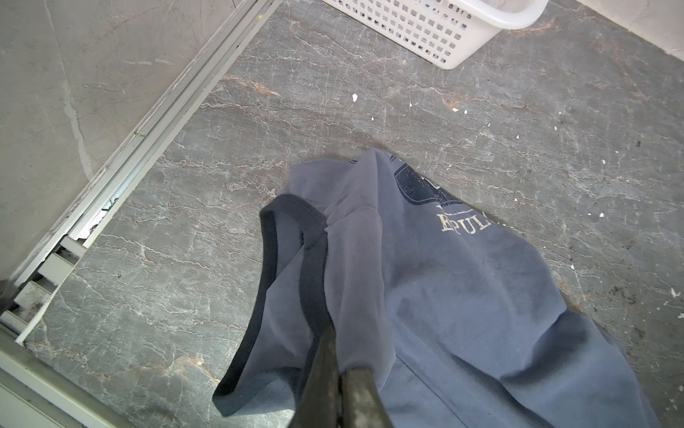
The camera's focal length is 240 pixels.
the white perforated plastic basket near column 444, row 25 to the cloth near column 462, row 296 dist: 25.7 centimetres
the spot at column 345, row 59 to the spot at column 471, row 195 dist: 22.5 centimetres
the spot at column 73, row 301 to the spot at column 273, row 44 dist: 33.3 centimetres
the spot at column 172, row 304 to the spot at column 516, row 406 dist: 32.6 centimetres
farther target (the cloth near column 462, row 296, the spot at column 471, row 195): the spot at column 471, row 195
measured depth of the white perforated plastic basket near column 444, row 25: 25.3 centimetres
camera range to the spot at column 516, row 406: 20.7 centimetres
